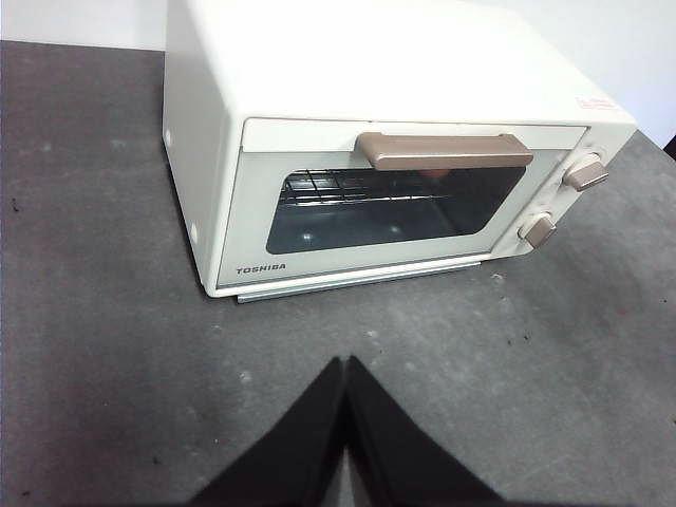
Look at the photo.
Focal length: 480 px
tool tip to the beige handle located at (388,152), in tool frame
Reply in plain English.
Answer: 2.5 cm right, 2.6 cm up and 19.5 cm forward to reach the beige handle.
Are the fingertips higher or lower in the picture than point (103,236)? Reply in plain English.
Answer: In the picture, the fingertips appear lower than point (103,236).
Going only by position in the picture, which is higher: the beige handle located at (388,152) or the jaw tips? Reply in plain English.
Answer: The beige handle located at (388,152) is higher in the picture.
